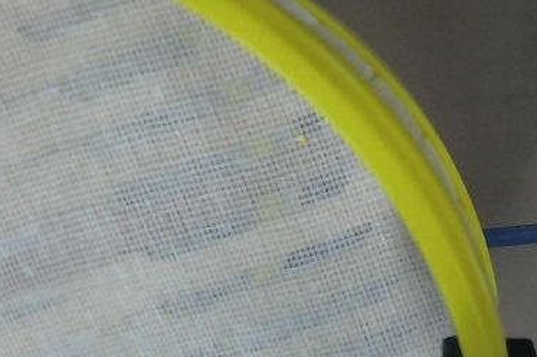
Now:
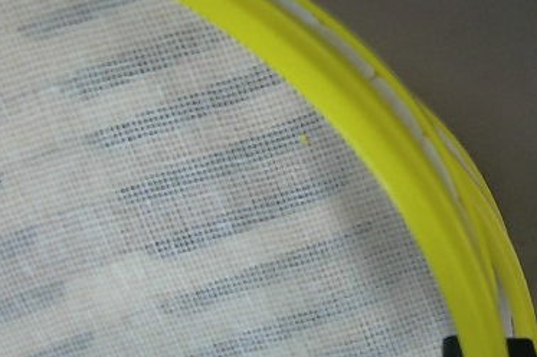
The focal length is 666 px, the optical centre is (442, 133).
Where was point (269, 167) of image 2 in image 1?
moved
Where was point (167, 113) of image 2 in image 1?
moved
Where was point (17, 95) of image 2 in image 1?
moved
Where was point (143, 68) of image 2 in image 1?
moved
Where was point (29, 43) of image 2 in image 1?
moved
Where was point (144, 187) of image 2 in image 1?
moved
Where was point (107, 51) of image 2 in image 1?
moved
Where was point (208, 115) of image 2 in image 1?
moved
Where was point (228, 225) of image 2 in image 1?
moved
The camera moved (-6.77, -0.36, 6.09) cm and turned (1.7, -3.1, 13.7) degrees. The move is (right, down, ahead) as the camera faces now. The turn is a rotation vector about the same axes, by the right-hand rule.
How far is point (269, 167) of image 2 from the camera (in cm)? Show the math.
Same point in image 1: it moved, so can't triangulate
Depth ≈ 14.9 cm
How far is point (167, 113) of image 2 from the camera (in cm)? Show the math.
Same point in image 1: it moved, so can't triangulate
Depth ≈ 14.6 cm
